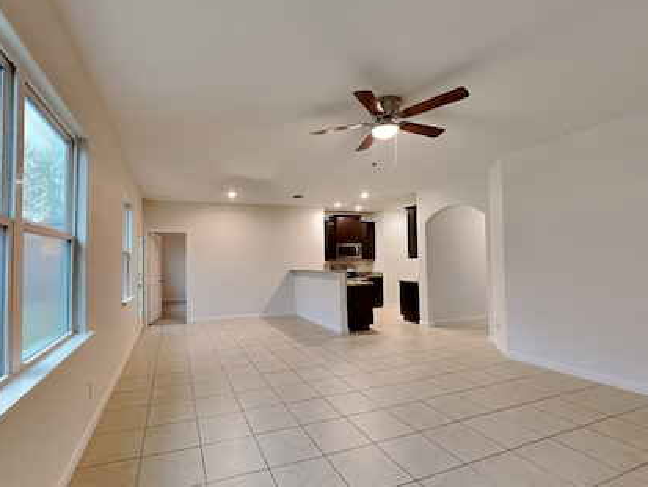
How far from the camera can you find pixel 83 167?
2158 millimetres

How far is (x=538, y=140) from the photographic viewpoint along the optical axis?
4226 millimetres

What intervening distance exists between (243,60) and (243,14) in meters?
0.39

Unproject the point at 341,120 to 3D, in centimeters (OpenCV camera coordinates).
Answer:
(10, -117, 320)

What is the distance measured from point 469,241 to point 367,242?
253 cm

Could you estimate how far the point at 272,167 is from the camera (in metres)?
4.49

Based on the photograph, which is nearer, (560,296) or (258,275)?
(560,296)

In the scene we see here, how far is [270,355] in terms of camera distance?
4.30 metres

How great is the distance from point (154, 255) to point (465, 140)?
607 cm

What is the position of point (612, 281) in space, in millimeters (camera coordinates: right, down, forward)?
(2829, 410, 3818)

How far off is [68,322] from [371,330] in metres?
4.93

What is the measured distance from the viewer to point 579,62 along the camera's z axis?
267 centimetres

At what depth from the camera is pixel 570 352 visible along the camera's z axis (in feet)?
13.4

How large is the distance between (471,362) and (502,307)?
975 mm

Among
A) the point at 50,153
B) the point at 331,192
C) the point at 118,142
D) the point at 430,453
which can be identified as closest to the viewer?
the point at 50,153

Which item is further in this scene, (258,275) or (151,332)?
(258,275)

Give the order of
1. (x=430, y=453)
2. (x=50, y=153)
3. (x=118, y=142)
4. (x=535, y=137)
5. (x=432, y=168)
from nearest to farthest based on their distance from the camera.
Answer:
(x=50, y=153) < (x=430, y=453) < (x=118, y=142) < (x=535, y=137) < (x=432, y=168)

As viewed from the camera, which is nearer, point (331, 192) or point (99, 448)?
point (99, 448)

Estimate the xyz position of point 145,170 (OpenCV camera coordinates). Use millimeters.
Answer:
(-2622, -1045, 4261)

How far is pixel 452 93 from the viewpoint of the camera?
7.89ft

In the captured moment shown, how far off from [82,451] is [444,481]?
2358 mm

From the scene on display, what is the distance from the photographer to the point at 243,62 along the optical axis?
7.22 ft

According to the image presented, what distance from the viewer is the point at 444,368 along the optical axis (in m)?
4.10
